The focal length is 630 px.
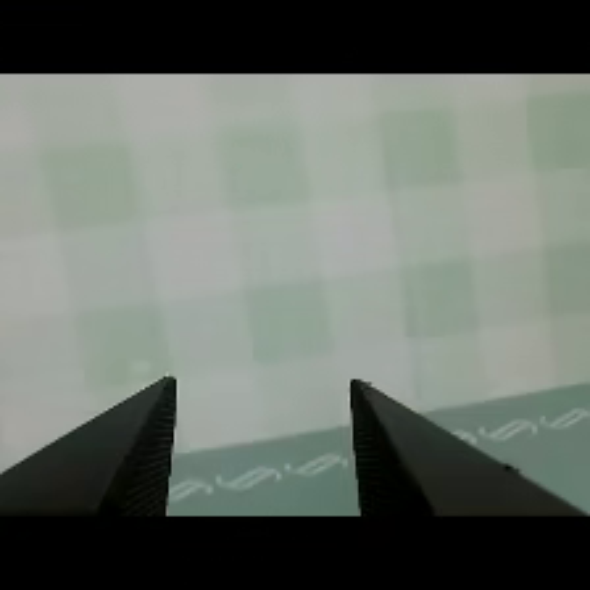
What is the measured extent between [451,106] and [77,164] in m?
0.182

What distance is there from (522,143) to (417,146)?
57 millimetres

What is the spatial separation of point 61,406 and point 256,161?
0.147 meters

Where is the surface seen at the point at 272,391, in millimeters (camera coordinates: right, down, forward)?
(-1, 42, 312)

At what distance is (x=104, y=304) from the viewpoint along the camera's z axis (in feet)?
0.967

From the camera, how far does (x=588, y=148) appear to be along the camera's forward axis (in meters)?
0.328

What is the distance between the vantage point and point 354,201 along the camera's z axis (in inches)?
12.19

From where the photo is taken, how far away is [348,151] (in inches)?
12.07

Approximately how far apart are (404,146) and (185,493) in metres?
0.202

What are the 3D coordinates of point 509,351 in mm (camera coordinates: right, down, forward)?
(123, 24, 332)

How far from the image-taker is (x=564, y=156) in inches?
12.84

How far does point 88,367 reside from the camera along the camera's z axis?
0.296m

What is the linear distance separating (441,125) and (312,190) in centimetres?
7.3

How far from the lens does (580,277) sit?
1.096 ft

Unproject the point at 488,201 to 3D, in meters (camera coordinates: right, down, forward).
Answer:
(0.109, -0.053, 0.322)

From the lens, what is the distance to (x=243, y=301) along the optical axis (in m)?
0.305

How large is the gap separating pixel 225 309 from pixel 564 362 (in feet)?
0.603

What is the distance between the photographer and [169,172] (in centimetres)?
29.3
